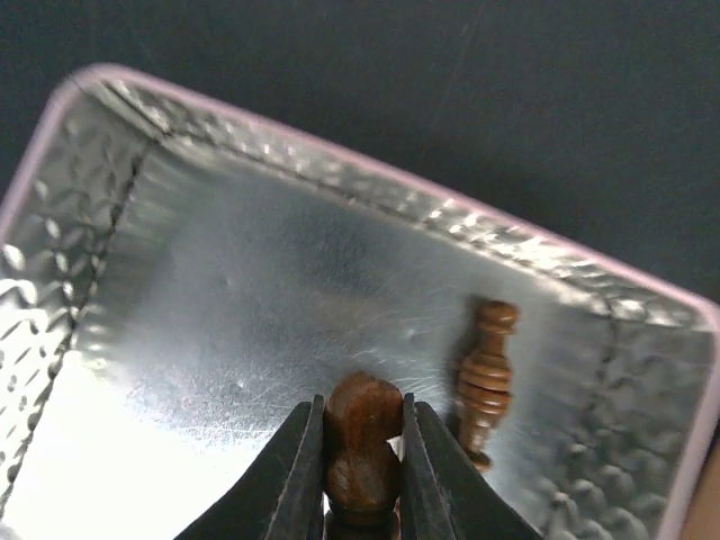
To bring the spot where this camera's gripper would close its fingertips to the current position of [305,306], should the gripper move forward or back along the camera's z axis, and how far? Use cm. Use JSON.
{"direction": "forward", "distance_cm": 5.1}

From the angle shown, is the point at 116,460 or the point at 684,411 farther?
the point at 116,460

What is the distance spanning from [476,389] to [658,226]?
9.2 centimetres

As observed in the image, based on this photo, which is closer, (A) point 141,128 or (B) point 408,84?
(A) point 141,128

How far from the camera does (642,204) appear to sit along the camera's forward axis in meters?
0.158

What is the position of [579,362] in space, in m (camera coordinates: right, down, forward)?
(0.076, 0.031, 0.153)

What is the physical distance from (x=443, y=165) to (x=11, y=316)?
0.134 metres

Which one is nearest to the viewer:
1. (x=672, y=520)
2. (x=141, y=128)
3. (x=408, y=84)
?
(x=672, y=520)

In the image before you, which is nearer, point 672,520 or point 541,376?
point 672,520

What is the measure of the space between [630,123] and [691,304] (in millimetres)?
83

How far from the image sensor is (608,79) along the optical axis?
15.8 centimetres

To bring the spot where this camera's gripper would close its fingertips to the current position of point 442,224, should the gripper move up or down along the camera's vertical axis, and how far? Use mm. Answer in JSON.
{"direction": "up", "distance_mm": 48}

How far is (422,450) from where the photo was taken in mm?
68

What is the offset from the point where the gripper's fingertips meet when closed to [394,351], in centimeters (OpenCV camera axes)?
(1.0, -0.7, 5.3)

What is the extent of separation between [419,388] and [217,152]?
4.07 inches

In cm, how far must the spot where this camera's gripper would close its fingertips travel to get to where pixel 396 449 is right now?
0.9

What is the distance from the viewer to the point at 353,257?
0.486ft

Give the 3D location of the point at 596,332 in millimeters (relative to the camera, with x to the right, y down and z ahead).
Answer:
(82, 21, 153)

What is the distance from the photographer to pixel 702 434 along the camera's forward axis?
0.107 meters

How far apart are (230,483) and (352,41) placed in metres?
0.156

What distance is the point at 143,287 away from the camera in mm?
144

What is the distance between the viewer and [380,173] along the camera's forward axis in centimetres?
10.6

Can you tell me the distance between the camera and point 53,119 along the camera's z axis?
0.320 ft

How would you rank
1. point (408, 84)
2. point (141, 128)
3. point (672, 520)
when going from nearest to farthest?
point (672, 520), point (141, 128), point (408, 84)

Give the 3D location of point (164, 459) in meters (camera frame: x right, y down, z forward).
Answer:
(-0.065, 0.061, 0.143)

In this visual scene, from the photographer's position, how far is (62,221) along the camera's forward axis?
0.377 feet

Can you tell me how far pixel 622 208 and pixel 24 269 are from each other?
0.186 meters
